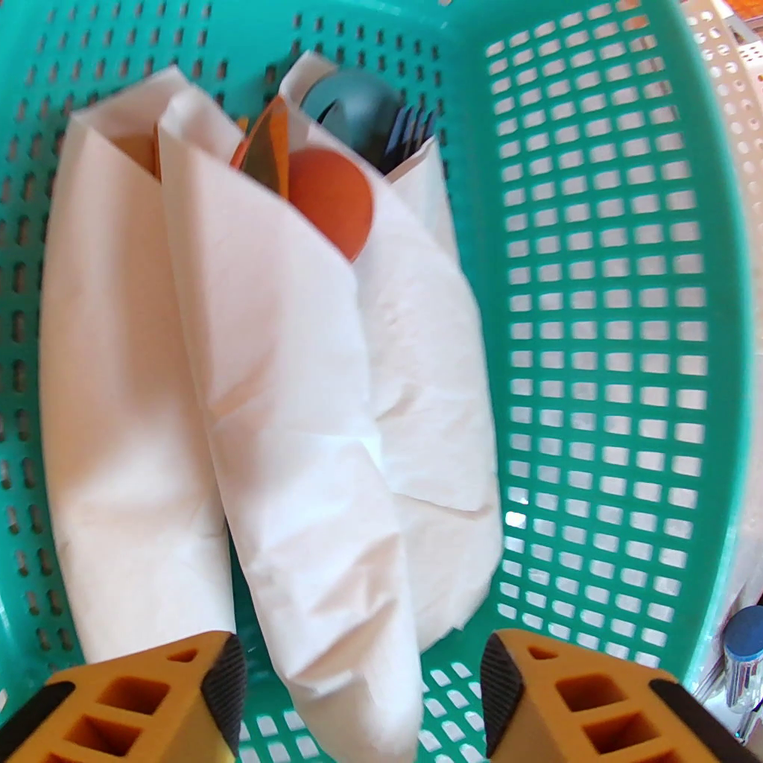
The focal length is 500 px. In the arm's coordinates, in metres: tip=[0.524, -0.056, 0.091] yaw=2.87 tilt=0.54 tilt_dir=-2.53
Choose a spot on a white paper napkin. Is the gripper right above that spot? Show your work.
White paper napkin: pixel (278, 356)
Where the gripper would land: (274, 567)
Error right in the picture ≈ 0.000 m
Error up in the picture ≈ 0.054 m
Picture right, in the arm's axes = (cos(yaw), sin(yaw)) = (cos(2.87), sin(2.87)) = (-0.963, 0.268)
Picture up, in the arm's axes = (-sin(yaw), cos(yaw)) = (-0.268, -0.963)
Move = error right × picture right + error up × picture up = 0.000 × (-0.963, 0.268) + 0.054 × (-0.268, -0.963) = (-0.014, -0.052) m
Goal = tip + move = (0.524, -0.056) + (-0.014, -0.052) = (0.510, -0.108) m
Length of the move = √((-0.014)² + (-0.052)²) = 0.054 m
Lined up (within 0.02 m)? 0.054 ≥ 0.02, so no
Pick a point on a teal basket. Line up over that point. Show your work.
Teal basket: pixel (596, 205)
Where the gripper would land: (274, 567)
Error right in the picture ≈ 0.108 m
Error up in the picture ≈ 0.109 m
Picture right, in the arm's axes = (cos(yaw), sin(yaw)) = (cos(2.87), sin(2.87)) = (-0.963, 0.268)
Picture up, in the arm's axes = (-sin(yaw), cos(yaw)) = (-0.268, -0.963)
Move = error right × picture right + error up × picture up = 0.108 × (-0.963, 0.268) + 0.109 × (-0.268, -0.963) = (-0.133, -0.076) m
Goal = tip + move = (0.524, -0.056) + (-0.133, -0.076) = (0.391, -0.132) m
Length of the move = √((-0.133)² + (-0.076)²) = 0.153 m
Lined up already (within 0.02 m)? 0.153 ≥ 0.02, so no
